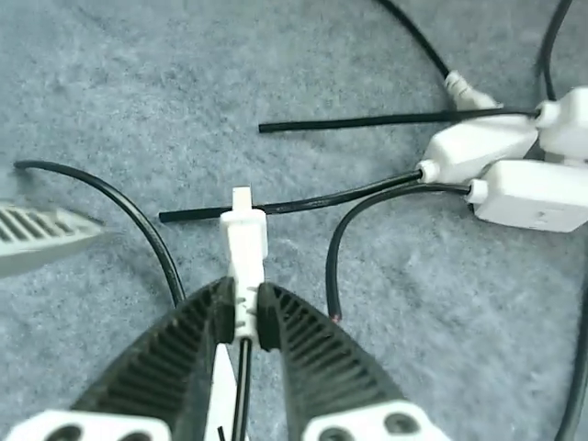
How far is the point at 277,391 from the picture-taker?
183 mm

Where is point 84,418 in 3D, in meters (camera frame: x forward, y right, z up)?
(0.073, -0.036, -0.035)

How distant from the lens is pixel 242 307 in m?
0.124

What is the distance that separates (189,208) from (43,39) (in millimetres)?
148

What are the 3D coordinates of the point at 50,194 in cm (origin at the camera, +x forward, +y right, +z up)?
(22.0, -12.4, 1.2)

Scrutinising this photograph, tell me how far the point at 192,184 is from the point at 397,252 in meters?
0.115

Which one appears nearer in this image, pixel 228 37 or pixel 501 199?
pixel 501 199

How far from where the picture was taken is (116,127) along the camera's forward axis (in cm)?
23.4

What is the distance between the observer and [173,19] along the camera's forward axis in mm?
266

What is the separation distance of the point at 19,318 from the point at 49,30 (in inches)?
6.91

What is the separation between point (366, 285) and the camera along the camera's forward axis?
0.698 feet

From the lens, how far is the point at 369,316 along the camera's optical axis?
20.7 centimetres

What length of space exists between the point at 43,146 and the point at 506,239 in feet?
0.835

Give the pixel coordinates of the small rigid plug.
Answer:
(246, 241)

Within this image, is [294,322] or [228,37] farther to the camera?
[228,37]

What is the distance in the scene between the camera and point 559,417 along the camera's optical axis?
18.9 cm

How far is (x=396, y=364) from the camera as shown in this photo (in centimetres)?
19.8

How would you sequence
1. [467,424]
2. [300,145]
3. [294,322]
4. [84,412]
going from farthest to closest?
[300,145]
[467,424]
[294,322]
[84,412]
